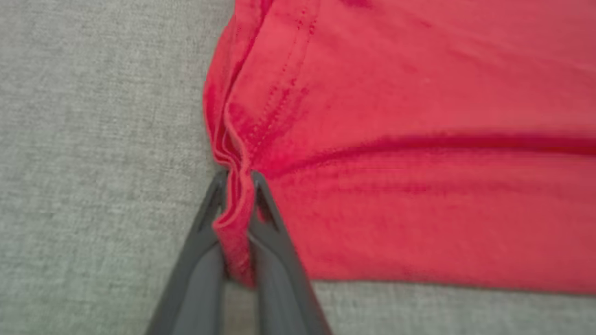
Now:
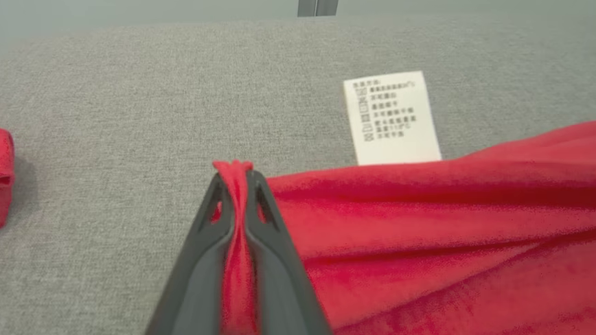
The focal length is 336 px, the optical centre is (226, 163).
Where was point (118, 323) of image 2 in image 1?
[12, 186]
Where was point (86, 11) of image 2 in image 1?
out of view
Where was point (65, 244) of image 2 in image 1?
out of view
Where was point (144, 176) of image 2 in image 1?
[83, 26]
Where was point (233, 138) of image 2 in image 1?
[206, 1]
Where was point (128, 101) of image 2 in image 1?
out of view
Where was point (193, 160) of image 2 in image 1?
[151, 17]
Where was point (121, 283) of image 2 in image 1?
[27, 140]
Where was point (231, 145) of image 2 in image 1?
[201, 8]
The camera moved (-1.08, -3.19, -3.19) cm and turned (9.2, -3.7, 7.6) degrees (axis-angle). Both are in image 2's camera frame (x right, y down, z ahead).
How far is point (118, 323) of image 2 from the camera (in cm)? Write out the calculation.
In image 1: (12, 186)
Lens distortion: small
Without the rotation = (12, 186) rotated by (-9.2, 3.7, -7.6) degrees = (44, 266)
Parallax in x = 44 − 118 = -74 px
Pixels from centre = 44 − 226 = -182 px
Depth = (focal length × move right − pixels from centre × move ahead) ÷ parallax = (336 × (-1.08) − (-182) × (-3.19)) ÷ (-74) = (-362.88 − 580.58) ÷ (-74) = -943.46 ÷ (-74) = 12.7 cm
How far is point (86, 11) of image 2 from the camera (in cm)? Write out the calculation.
In image 1: out of view, so can't triangulate
Depth ≈ 60.8 cm
